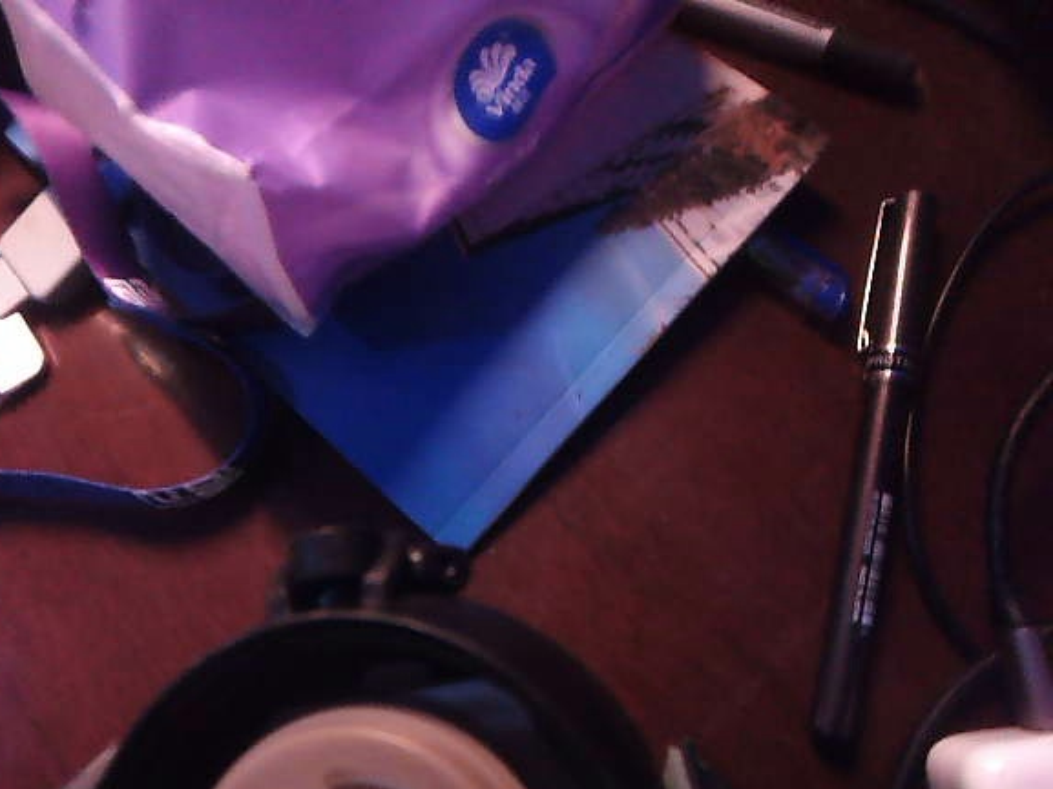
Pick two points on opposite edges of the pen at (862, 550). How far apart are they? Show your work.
Real span: about 14.1 cm
Edge pixels: (835, 758), (909, 192)
Span in pixels = sqrt((909 - 835)^2 + (758 - 192)^2) = 571 px
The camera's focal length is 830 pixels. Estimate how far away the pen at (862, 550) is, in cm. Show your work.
Distance = focal length * real span / span in pixels = 830 * 14.1 / 571 = 20.5 cm
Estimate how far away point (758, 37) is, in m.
0.235
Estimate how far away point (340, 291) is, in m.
0.202
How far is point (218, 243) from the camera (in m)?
0.187
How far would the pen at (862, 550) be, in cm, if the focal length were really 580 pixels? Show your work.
Distance = focal length * real span / span in pixels = 580 * 14.1 / 571 = 14.3 cm
